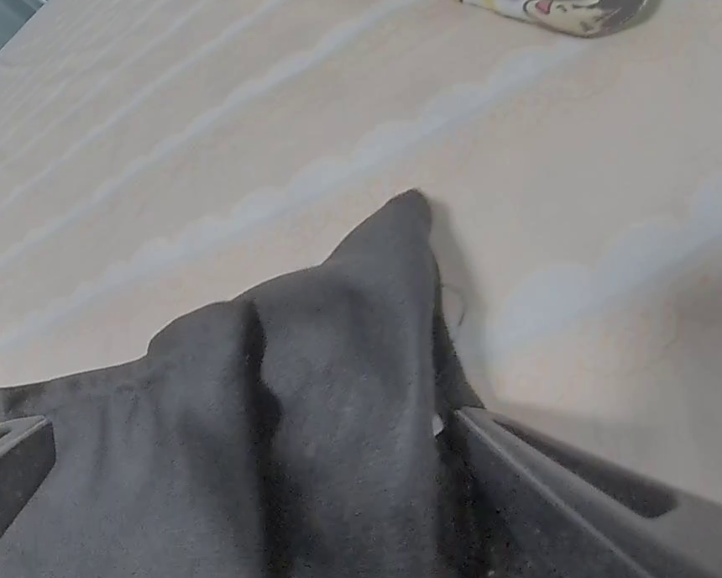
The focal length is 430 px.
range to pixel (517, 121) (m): 0.140
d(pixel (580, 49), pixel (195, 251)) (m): 0.171
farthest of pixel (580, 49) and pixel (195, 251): pixel (195, 251)
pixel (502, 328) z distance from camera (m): 0.122
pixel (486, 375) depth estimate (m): 0.119
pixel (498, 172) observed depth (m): 0.137
